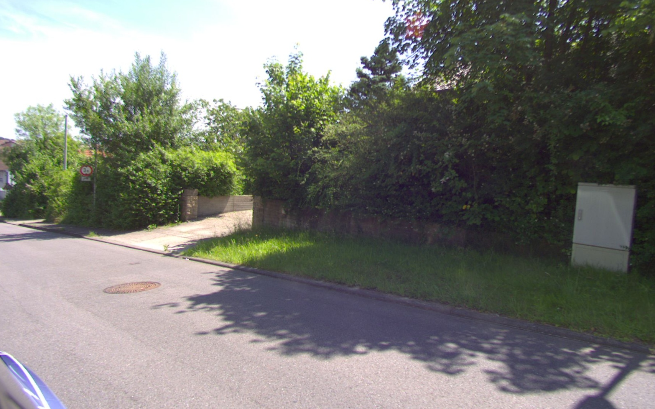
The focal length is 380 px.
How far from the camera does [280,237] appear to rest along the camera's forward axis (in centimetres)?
1024

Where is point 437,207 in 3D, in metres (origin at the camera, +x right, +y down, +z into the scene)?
(2.36, 0.06, 8.14)

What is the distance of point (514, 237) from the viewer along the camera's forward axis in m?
7.09

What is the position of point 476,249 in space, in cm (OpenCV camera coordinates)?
(270, 80, 691)

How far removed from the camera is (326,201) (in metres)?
9.95

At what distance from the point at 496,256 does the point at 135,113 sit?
17352 millimetres

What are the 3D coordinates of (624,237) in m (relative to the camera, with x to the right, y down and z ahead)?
(4.50, 0.49, 5.70)

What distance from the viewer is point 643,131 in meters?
5.68

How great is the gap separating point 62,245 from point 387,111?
11.5m

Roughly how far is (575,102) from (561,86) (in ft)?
1.11

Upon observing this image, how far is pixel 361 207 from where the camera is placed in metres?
9.74

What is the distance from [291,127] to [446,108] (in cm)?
456

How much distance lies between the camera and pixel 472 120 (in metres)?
7.10

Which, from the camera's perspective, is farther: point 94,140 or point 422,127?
point 94,140

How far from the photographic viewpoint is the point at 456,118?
24.3 ft

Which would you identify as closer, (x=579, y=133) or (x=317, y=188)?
(x=579, y=133)

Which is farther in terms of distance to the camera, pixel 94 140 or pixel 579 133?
pixel 94 140

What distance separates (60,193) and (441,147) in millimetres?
26943

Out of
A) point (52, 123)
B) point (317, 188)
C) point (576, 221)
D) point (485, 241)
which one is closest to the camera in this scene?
point (576, 221)

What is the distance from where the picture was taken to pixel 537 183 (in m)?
7.05

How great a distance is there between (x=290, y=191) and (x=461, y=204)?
200 inches

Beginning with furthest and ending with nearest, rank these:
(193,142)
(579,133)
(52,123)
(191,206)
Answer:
(52,123), (193,142), (191,206), (579,133)

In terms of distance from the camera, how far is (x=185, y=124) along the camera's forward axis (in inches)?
770
